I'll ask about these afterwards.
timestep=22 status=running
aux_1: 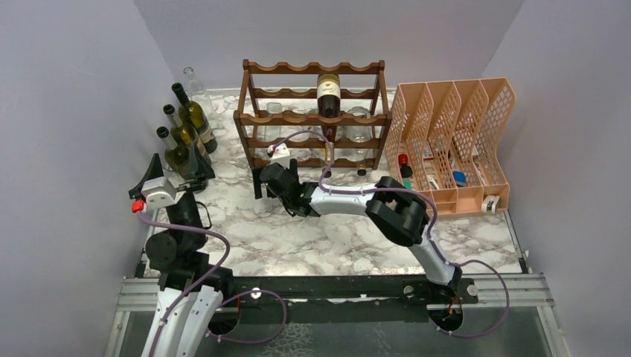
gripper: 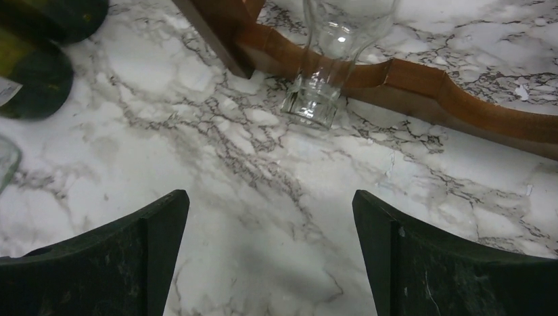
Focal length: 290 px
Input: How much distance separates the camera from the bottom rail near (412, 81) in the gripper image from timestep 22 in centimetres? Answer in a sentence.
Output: The camera is 15 cm from the bottom rail near (412, 81) in the gripper image from timestep 22.
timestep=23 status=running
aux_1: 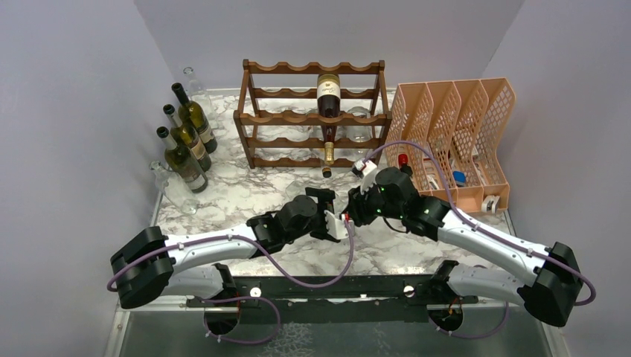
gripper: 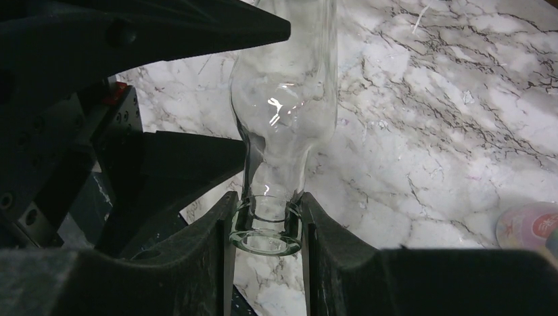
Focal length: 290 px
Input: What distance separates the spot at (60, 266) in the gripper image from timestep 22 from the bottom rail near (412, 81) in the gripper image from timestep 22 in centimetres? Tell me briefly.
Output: Somewhere around 15 cm.
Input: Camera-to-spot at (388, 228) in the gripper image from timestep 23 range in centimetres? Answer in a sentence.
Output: The depth is 25 cm.
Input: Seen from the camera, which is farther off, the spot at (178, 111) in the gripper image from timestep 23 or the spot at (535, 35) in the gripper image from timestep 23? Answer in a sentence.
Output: The spot at (178, 111) in the gripper image from timestep 23 is deeper.
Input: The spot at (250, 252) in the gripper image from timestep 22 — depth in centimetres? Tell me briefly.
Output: 19 cm or so.
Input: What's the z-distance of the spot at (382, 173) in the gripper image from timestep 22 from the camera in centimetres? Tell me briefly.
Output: Around 18 cm.
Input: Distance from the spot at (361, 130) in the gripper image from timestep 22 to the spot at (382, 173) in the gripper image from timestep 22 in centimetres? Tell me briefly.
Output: 3 cm
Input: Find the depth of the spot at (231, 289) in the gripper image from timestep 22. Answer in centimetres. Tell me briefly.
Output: 19 cm, roughly.
